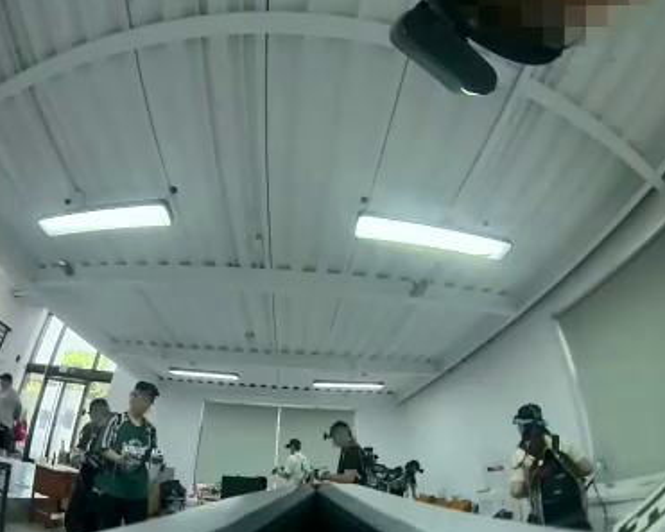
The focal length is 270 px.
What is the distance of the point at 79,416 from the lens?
343.0 cm

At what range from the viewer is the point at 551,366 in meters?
2.334

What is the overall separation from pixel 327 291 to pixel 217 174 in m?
1.317

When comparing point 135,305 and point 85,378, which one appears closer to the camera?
point 135,305

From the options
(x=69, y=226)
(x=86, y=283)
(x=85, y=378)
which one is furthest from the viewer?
(x=85, y=378)

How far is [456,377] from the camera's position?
378.2 cm

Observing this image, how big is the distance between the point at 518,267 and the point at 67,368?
741.5 centimetres

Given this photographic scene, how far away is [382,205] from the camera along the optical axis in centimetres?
205.2

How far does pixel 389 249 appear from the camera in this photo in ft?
7.830

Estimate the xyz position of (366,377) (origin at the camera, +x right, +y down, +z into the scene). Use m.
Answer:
(0.602, 1.839, 4.271)

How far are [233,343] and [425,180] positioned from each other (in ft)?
10.361

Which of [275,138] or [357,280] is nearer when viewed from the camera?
[275,138]

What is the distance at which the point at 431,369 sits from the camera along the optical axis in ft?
13.090

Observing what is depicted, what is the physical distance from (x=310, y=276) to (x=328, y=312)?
73.1 cm

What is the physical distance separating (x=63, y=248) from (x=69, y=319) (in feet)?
4.511

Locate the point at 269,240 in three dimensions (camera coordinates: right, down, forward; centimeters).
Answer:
(-51.5, -21.9, 227.1)

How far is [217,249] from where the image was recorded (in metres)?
2.307

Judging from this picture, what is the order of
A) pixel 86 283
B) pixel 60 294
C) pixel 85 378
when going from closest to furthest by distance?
pixel 86 283, pixel 60 294, pixel 85 378

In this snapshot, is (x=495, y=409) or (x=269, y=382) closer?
(x=495, y=409)

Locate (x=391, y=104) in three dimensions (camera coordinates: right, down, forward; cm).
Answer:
(33.8, -93.6, 154.2)

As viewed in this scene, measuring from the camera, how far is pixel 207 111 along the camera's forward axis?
149.7 centimetres

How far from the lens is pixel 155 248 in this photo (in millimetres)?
2222

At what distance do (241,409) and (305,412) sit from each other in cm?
119.3
